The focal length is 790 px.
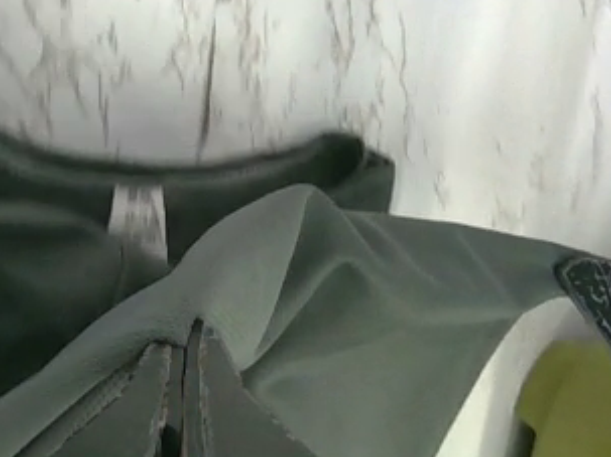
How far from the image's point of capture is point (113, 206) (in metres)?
0.254

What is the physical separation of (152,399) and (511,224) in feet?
1.320

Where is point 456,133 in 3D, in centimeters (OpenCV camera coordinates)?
(7.4, -4.7, 41.2)

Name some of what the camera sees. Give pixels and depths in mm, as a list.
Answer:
- collar (138, 170): 260 mm

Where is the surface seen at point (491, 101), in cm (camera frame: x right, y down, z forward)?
(9.5, -6.6, 43.1)

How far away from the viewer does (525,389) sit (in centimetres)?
54.5

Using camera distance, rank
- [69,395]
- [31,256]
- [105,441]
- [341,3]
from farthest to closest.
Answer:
1. [341,3]
2. [31,256]
3. [69,395]
4. [105,441]

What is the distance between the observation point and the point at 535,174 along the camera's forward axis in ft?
1.612

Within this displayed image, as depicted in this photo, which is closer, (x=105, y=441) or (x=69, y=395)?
(x=105, y=441)

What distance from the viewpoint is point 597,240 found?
23.23 inches

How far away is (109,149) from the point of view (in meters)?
0.250

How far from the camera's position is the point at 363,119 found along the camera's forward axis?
351 mm

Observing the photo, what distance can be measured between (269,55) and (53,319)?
4.96 inches

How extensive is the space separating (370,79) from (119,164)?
134 mm

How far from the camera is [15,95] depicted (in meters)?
0.219

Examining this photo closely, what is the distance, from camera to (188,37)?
265mm
